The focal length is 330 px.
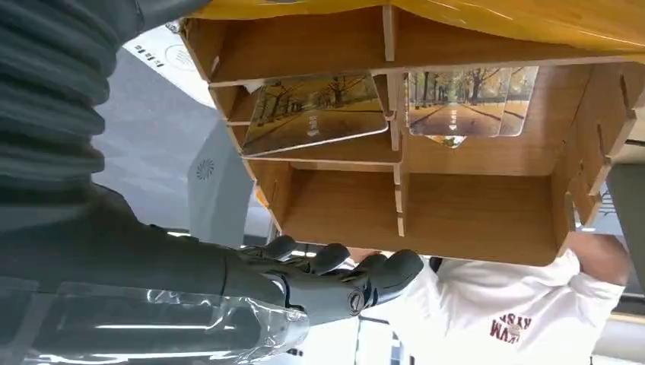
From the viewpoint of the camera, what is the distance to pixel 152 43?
23.0 centimetres

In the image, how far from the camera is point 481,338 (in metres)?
0.640

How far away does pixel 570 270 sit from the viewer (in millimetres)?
675

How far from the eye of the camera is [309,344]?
5.084 meters

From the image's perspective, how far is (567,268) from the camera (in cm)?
67.2

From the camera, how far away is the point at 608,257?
2.106 ft

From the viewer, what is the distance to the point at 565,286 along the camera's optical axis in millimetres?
675

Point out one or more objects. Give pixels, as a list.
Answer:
- box (487,212)

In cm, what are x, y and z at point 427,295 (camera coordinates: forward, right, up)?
(66.4, 21.2, -22.4)

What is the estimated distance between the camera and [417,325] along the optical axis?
66.5 cm
